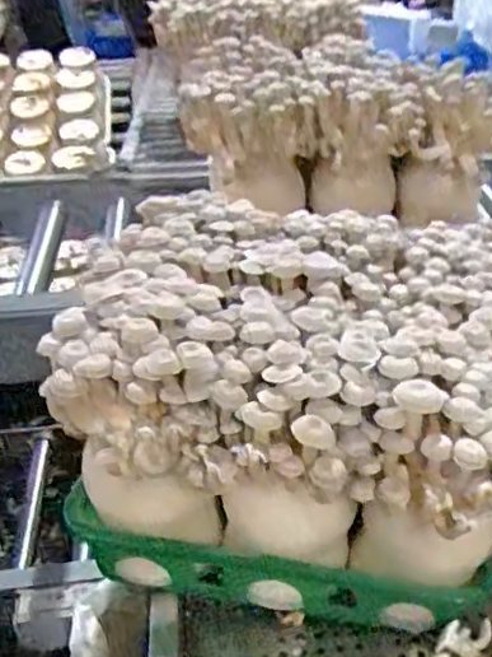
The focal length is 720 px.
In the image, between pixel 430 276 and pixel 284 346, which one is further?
pixel 430 276

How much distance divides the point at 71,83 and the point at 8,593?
1.914 metres

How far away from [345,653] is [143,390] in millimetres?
345

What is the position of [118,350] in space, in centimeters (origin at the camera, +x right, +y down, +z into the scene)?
(-10.4, 2.2, 62.6)

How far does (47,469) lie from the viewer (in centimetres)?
214.3

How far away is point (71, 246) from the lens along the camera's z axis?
2084mm

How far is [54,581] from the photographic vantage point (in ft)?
4.848

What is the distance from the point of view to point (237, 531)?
2.361 feet

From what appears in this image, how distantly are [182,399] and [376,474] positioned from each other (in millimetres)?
174

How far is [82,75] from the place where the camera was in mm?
2802

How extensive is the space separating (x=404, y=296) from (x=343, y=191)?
438 mm

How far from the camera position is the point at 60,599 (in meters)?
1.439

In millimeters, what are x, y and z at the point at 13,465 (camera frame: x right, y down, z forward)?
(-643, 390, 2058)

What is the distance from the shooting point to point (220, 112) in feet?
3.594

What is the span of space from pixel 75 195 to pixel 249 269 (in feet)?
3.221

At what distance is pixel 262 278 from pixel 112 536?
30.4 centimetres

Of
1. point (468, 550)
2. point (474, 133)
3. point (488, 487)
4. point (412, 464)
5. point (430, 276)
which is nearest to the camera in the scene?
point (488, 487)

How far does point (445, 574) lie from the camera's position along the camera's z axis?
685 mm

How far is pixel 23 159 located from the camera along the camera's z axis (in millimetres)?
2487

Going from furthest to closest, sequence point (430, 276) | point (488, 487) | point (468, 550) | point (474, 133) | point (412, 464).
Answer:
1. point (474, 133)
2. point (430, 276)
3. point (468, 550)
4. point (412, 464)
5. point (488, 487)

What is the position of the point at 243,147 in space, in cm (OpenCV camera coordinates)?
(0.2, -25.4, 112.7)

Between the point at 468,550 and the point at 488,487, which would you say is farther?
the point at 468,550

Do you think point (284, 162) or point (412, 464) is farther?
point (284, 162)
